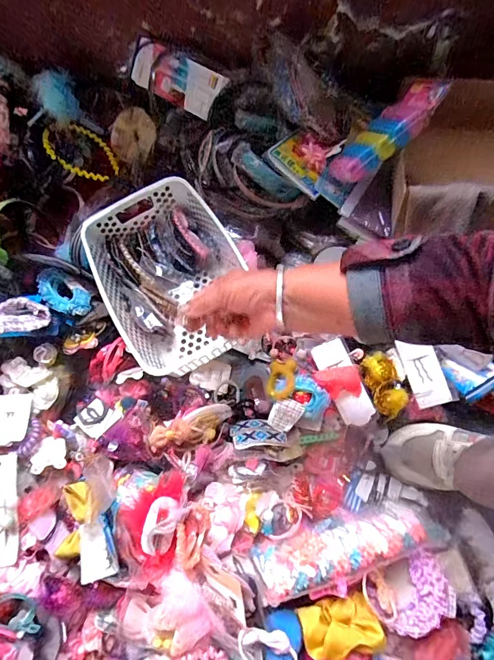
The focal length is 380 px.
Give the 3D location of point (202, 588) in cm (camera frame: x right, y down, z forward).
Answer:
(-5.2, 29.7, 43.7)

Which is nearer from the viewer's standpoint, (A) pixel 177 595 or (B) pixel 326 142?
(A) pixel 177 595

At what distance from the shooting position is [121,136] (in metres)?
0.75

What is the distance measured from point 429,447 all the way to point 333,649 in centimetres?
28.2

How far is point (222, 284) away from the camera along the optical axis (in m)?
0.40

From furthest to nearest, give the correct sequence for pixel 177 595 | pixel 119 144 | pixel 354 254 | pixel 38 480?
pixel 119 144 > pixel 38 480 > pixel 177 595 > pixel 354 254

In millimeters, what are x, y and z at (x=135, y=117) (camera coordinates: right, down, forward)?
(-218, -415, 742)

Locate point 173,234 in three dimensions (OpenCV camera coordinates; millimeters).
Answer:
(-122, -159, 634)

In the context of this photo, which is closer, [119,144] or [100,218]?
[100,218]

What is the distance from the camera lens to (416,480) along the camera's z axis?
0.55 m

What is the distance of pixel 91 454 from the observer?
1.735ft

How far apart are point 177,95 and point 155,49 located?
103 mm

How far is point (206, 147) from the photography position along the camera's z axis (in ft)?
2.08

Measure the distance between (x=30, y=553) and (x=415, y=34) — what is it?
109.8 cm

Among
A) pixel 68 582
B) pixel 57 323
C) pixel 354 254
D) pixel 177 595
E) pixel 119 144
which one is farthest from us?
pixel 119 144

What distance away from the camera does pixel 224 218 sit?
674 mm

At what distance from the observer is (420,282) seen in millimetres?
331

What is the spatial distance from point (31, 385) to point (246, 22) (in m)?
0.75

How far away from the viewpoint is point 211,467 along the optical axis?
20.75 inches

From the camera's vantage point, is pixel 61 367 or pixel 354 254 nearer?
pixel 354 254

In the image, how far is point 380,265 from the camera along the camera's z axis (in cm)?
34.3

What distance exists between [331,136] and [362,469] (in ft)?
1.70

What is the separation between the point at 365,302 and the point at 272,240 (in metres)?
0.36
